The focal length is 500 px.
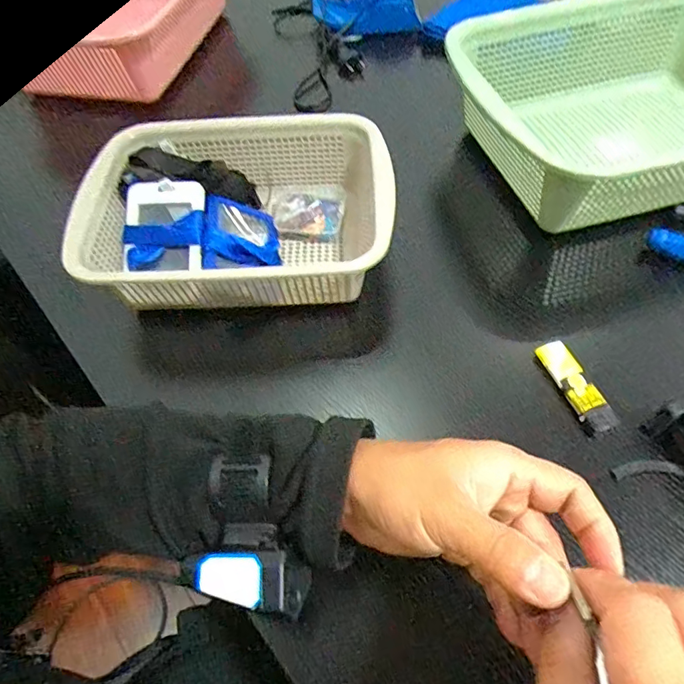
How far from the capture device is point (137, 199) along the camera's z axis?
45.2 cm

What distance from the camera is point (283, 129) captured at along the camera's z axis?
469mm

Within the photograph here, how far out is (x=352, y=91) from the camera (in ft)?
2.210

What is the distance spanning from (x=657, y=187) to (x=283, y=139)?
1.111 feet

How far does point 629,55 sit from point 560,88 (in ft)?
0.268

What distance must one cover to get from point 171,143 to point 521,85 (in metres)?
0.382

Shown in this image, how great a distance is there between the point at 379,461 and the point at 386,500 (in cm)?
2.4

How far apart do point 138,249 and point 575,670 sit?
41.9 centimetres

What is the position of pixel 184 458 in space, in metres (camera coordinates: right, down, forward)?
(-0.091, 0.068, 0.289)

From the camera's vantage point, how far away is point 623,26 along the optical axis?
21.67 inches

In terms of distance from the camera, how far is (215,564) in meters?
0.277

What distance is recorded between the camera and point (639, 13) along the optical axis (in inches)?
21.39

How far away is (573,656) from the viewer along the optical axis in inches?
7.52

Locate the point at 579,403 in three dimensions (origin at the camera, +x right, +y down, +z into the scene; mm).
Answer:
(176, 46, 369)

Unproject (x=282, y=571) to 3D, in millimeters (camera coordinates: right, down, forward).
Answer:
(-31, 120, 261)

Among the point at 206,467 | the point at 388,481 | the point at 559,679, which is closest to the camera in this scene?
the point at 559,679

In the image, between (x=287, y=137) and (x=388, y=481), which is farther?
(x=287, y=137)

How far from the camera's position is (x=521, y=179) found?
46.4 centimetres

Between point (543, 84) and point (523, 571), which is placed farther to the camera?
point (543, 84)

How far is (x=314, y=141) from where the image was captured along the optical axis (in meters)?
0.477

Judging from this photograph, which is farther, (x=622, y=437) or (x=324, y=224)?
(x=324, y=224)

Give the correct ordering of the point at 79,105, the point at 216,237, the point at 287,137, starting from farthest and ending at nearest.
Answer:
the point at 79,105, the point at 287,137, the point at 216,237

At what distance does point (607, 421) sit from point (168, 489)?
30.1cm
